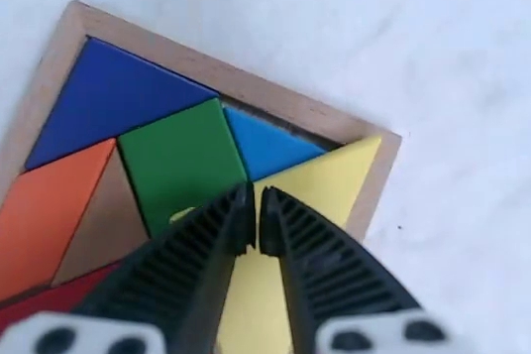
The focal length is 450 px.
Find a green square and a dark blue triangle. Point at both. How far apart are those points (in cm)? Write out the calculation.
Green square: pixel (182, 159), depth ≈ 15.5 cm
Dark blue triangle: pixel (109, 98), depth ≈ 15.9 cm
Difference across the image ≈ 3.4 cm
Depth difference = 15.9 - 15.5 = 0.4 cm
Total distance = √(difference across the image² + depth difference²) = √(3.4² + 0.4²) = 3.4 cm
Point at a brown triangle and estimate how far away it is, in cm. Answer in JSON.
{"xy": [109, 228], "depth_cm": 15.3}
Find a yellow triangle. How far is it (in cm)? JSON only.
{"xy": [321, 188], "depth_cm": 15.6}
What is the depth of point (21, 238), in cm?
15.3
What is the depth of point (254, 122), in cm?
15.7
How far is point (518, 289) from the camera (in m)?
0.16
